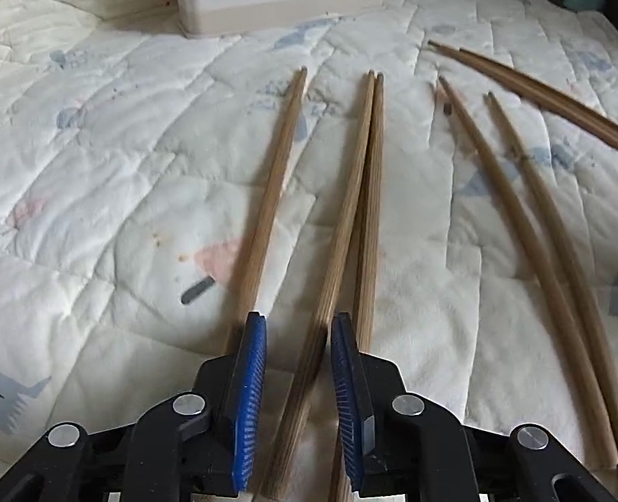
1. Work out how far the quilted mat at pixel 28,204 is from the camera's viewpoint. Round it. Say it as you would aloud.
Seventeen centimetres.
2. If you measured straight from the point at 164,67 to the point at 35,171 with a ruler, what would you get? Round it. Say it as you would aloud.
Twelve centimetres.
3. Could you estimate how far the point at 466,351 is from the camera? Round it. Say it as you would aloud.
Fourteen centimetres.
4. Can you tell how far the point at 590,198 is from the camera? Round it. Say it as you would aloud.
Nineteen centimetres.
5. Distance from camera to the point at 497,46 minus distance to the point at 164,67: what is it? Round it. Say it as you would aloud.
Four centimetres.
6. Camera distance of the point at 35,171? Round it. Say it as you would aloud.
Nineteen centimetres.
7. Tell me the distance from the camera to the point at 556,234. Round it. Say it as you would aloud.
Seventeen centimetres.
